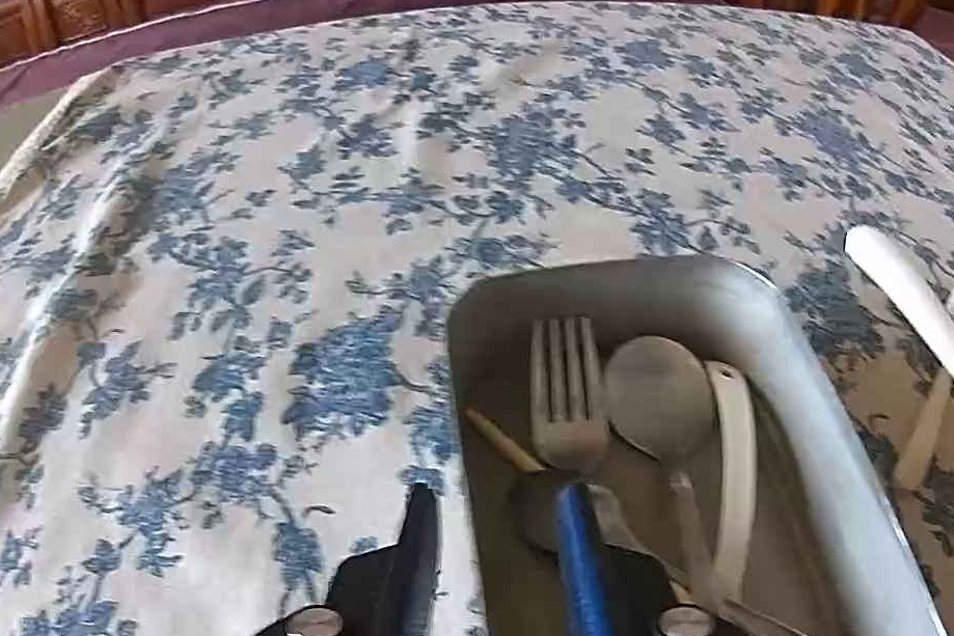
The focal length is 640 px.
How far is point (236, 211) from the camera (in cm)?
34.8
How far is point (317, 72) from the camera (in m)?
0.480
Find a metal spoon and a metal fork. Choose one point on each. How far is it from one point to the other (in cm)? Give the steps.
Metal spoon: pixel (660, 404), depth ≈ 23.3 cm
Metal fork: pixel (568, 404), depth ≈ 24.0 cm
Difference in the image plane ≈ 3.4 cm
Depth difference = 24.0 - 23.3 = 0.7 cm
Total distance = sqrt(difference in the image plane^2 + depth difference^2) = sqrt(3.4^2 + 0.7^2) = 3.5 cm
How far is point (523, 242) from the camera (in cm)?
32.2
